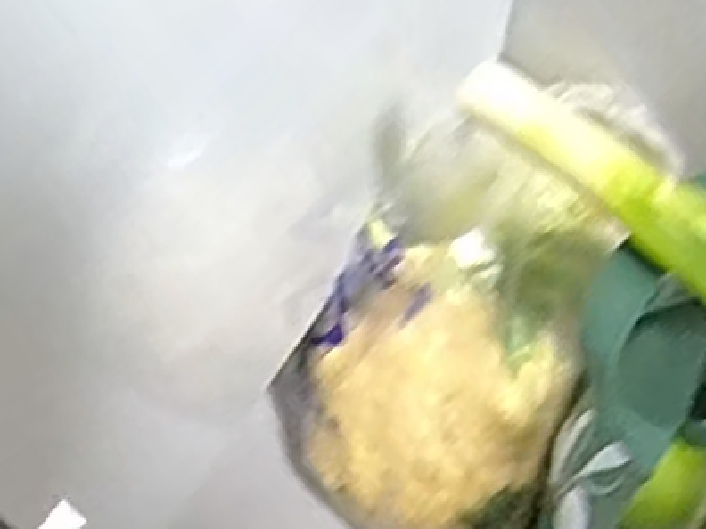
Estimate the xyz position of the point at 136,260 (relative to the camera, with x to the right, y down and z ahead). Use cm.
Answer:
(-12.7, -0.2, 67.8)

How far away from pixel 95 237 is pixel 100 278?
0.025 meters

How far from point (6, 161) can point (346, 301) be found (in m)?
0.207

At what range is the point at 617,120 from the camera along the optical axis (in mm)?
668

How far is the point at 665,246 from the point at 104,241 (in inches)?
12.82

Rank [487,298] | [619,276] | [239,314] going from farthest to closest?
[239,314], [487,298], [619,276]

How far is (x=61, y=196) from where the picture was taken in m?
0.656

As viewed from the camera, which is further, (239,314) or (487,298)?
(239,314)

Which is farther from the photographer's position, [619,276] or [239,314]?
[239,314]

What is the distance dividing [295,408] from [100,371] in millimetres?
125

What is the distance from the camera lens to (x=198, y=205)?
68.0cm

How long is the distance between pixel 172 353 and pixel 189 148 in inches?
4.87

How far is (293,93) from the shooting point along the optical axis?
0.668 metres

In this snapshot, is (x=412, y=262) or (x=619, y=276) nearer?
(x=619, y=276)

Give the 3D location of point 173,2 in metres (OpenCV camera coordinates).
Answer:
(-0.099, -0.145, 0.637)

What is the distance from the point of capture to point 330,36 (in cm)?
66.1

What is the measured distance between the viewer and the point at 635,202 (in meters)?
0.501

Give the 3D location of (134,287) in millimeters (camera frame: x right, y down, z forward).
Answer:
(-129, 14, 681)

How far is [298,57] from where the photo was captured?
0.662 m

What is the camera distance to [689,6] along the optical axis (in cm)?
63.2

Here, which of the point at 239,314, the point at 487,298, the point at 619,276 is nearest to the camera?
the point at 619,276

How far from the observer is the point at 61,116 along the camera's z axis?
25.37 inches

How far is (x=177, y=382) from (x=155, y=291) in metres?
0.057
